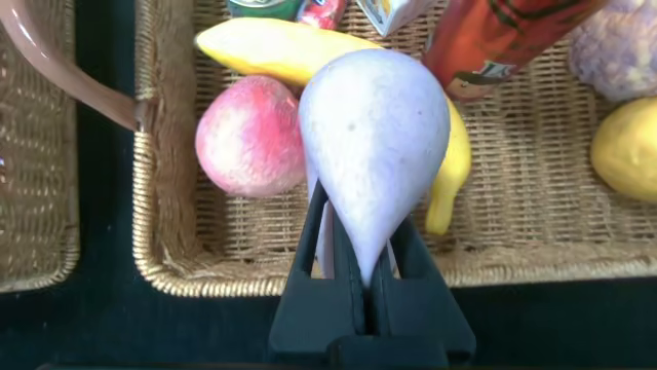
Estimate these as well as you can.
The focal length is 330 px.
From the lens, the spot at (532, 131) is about 24.1 centimetres away.
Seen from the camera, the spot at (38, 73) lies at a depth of 20.9 centimetres.
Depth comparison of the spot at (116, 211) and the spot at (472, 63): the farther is the spot at (116, 211).
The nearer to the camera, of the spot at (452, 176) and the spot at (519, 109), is the spot at (452, 176).
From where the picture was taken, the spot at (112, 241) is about 23.7 centimetres away.
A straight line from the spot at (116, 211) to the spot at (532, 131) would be 30.7 centimetres long.
